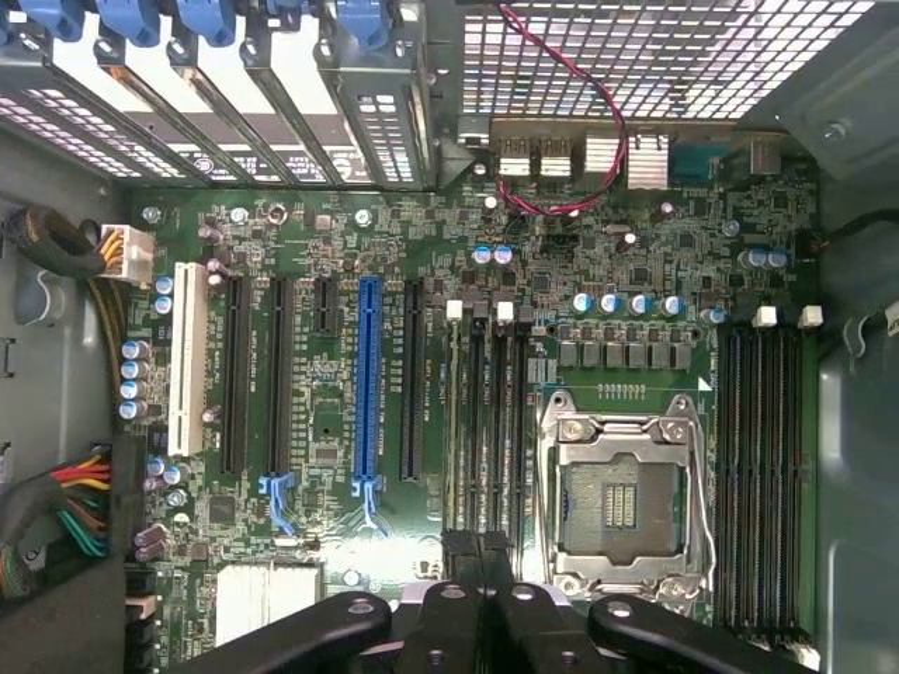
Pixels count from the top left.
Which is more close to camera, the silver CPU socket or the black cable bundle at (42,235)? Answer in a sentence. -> That would be the black cable bundle.
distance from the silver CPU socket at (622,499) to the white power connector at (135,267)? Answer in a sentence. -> They're about 24.2 cm apart.
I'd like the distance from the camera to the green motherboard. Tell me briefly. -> 25.5 cm, roughly.
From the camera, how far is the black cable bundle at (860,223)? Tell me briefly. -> Maybe 22.1 cm.
